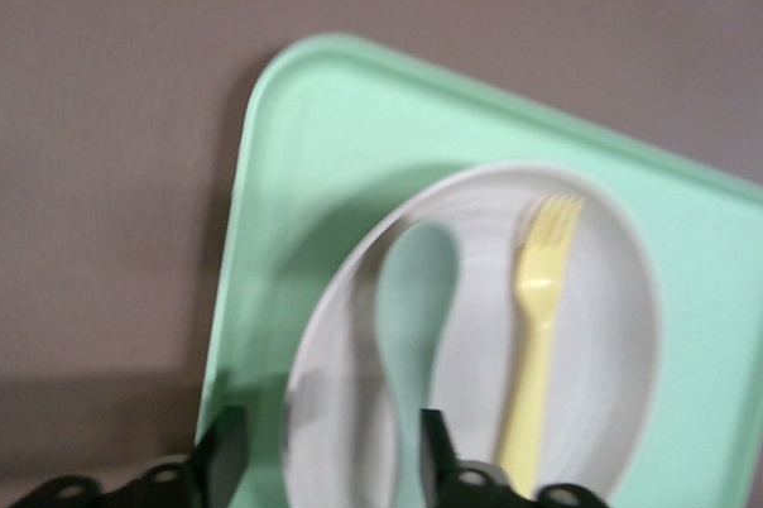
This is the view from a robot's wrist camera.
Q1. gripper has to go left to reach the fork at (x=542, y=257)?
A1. no

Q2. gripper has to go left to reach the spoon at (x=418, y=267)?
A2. no

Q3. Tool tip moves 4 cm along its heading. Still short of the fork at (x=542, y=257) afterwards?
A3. yes

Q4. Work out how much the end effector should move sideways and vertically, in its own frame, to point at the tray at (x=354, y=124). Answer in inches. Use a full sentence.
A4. To line the gripper up with the tray at (x=354, y=124) in its own frame, it should move 0.3 in right and 4.5 in up.

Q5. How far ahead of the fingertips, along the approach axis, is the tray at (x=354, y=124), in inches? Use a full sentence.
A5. In the gripper's forward direction, the gap from the tips to the tray at (x=354, y=124) measures 1.3 in.

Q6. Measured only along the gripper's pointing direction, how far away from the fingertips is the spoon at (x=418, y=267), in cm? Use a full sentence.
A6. Only counting the approach direction, the spoon at (x=418, y=267) is forward of the fingertip plane by 2.2 cm.

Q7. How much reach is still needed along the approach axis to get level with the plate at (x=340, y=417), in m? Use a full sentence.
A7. The forward offset of the plate at (x=340, y=417) from the gripper's fingertips along the tool axis is 0.034 m.

